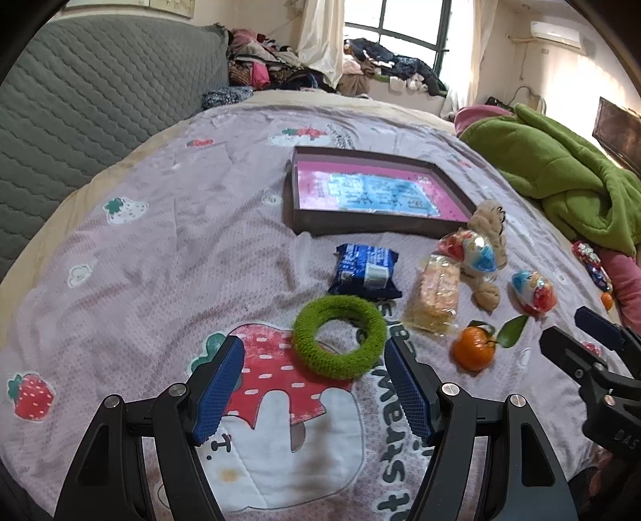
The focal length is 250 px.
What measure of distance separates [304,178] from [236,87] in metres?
1.26

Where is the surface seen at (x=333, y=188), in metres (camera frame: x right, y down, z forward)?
(0.025, -0.136, 0.374)

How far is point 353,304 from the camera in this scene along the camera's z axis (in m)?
0.21

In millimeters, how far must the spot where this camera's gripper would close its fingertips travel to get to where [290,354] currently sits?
60

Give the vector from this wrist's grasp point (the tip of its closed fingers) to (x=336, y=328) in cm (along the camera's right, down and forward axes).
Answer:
(1.6, 1.0, 7.2)

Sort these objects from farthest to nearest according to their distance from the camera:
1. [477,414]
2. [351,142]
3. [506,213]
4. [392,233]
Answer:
[351,142], [506,213], [392,233], [477,414]

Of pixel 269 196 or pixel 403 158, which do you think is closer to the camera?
pixel 269 196

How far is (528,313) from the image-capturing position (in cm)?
22.8

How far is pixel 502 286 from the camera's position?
25.5cm

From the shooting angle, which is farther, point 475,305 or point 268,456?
point 475,305

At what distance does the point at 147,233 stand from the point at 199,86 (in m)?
1.13

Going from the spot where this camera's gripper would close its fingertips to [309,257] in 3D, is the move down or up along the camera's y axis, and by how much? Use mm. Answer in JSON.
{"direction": "up", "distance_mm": 53}

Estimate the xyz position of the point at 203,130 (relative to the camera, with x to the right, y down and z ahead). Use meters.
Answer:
(-0.316, -0.404, 0.552)

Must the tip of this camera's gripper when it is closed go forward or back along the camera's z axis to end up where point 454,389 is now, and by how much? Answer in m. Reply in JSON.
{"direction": "back", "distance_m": 0.060}

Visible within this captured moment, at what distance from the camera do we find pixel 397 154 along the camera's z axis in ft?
1.74

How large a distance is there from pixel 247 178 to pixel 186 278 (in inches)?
8.39

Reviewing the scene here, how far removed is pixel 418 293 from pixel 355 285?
5.9 centimetres

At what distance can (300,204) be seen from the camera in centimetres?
33.0

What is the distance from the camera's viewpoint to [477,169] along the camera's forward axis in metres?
0.57

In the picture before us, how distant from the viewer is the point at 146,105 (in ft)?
1.78

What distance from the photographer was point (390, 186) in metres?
0.40

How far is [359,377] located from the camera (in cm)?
17.1

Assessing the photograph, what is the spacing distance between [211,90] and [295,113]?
0.77 meters

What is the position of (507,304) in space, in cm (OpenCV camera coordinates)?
(23.2, 3.6, 23.4)

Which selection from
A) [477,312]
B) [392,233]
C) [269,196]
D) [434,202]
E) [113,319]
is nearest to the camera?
[113,319]

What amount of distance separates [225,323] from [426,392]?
0.534 ft

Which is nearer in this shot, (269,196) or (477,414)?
(477,414)
